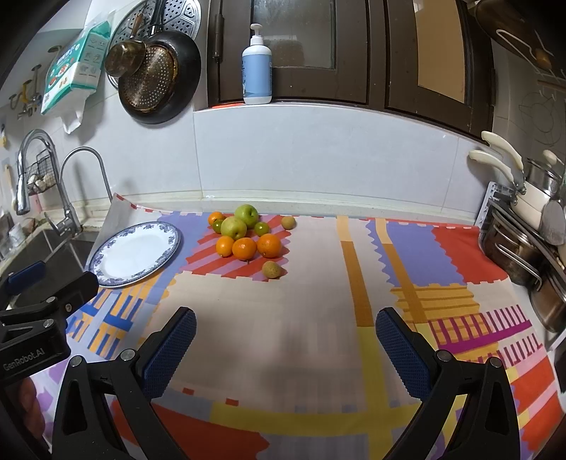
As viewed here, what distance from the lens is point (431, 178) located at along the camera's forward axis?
40.3 cm

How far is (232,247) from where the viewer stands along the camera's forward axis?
358 millimetres

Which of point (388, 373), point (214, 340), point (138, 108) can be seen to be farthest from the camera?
point (138, 108)

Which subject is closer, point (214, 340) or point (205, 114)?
point (214, 340)

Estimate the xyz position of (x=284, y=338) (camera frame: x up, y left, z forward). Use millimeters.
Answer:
(-114, 2, 245)

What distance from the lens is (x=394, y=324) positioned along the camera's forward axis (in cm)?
8.4

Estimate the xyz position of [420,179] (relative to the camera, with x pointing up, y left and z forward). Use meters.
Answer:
(0.144, -0.302, 0.410)

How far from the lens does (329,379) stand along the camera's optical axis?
0.199m

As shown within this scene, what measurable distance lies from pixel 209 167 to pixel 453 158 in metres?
0.563

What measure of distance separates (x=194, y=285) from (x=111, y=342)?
0.536 ft

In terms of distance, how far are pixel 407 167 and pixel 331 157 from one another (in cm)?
17.1

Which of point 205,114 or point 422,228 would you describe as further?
point 422,228

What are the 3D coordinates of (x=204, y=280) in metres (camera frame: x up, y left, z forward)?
(-0.059, 0.129, 0.323)

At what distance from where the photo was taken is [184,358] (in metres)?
0.212

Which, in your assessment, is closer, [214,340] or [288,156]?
[214,340]

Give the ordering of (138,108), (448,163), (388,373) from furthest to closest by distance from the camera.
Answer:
(448,163), (138,108), (388,373)

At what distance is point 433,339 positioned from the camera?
22.5 centimetres

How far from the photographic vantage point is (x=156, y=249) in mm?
381

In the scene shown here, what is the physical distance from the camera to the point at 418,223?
449 mm

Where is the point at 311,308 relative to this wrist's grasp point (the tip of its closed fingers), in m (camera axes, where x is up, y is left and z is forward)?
(-0.051, -0.033, 0.155)

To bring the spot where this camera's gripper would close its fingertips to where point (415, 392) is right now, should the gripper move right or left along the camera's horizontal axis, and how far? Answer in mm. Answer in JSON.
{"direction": "right", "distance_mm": 48}

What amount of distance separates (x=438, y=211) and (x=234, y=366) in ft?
1.779

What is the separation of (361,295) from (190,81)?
1.629 feet

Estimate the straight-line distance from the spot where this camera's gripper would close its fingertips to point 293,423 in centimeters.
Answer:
14.1

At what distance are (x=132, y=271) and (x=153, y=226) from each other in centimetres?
15.1

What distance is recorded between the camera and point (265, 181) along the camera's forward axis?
0.456m

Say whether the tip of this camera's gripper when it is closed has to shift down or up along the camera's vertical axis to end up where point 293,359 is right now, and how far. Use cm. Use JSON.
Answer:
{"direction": "down", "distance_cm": 9.4}
